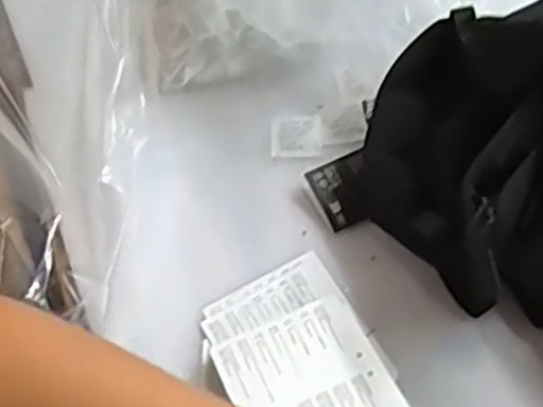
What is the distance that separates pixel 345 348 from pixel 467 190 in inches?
5.08

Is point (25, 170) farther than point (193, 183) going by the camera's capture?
No

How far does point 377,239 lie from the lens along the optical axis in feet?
1.819

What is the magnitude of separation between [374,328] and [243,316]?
0.290ft

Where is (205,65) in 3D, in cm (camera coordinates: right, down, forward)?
(-5.7, -11.9, 64.2)

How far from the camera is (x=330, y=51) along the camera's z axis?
62.9 cm

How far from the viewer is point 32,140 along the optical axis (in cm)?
60.2

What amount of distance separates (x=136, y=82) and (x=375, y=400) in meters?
0.308

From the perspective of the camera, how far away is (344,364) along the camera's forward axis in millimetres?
480

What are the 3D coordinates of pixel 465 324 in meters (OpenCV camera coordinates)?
(0.126, 0.078, 0.513)

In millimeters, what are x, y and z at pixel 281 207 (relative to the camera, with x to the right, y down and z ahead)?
(7, 2, 581)

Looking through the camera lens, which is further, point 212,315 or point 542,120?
point 212,315

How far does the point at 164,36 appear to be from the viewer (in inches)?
24.95

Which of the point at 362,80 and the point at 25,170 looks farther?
the point at 362,80

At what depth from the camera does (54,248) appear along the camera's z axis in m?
0.527

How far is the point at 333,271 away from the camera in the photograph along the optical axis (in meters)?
0.550

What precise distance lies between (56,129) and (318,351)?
0.276 m

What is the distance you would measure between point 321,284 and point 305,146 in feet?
0.411

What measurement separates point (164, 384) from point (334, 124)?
0.344 meters

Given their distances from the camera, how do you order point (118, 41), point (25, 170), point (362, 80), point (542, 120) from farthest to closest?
point (362, 80) → point (118, 41) → point (25, 170) → point (542, 120)

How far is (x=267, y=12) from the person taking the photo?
636 mm

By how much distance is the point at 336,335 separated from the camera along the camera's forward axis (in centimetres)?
49.0

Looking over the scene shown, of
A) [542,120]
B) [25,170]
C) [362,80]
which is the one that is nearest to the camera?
[542,120]
